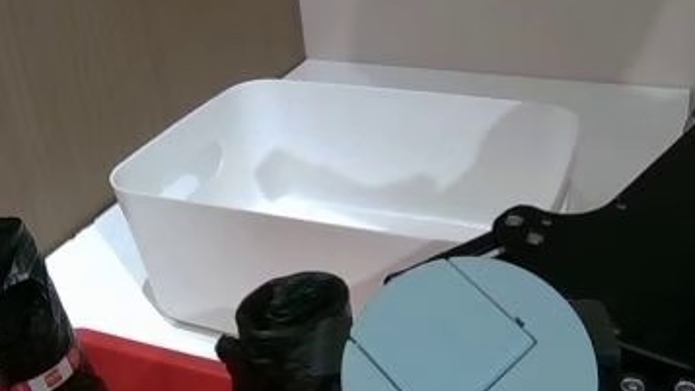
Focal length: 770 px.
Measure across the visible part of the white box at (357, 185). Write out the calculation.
Actual size ≈ 32.7 cm
Endpoints: (132, 224), (575, 149)
Size in pixels = √((575 − 132)² + (224 − 149)²) = 449 px
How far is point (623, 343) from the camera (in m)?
0.199
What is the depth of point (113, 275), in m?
0.605
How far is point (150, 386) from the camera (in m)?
0.421
